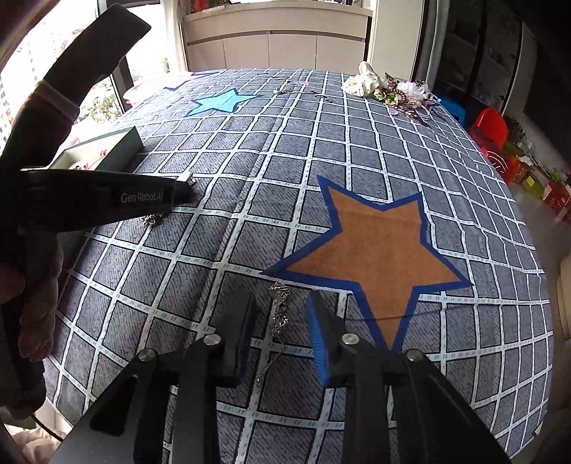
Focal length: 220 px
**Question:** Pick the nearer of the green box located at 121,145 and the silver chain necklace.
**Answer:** the silver chain necklace

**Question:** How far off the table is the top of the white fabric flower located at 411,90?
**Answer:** 0.050m

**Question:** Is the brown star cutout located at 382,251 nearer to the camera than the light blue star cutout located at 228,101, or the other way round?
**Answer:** the brown star cutout

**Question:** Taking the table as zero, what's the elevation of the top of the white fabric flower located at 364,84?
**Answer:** 0.057m

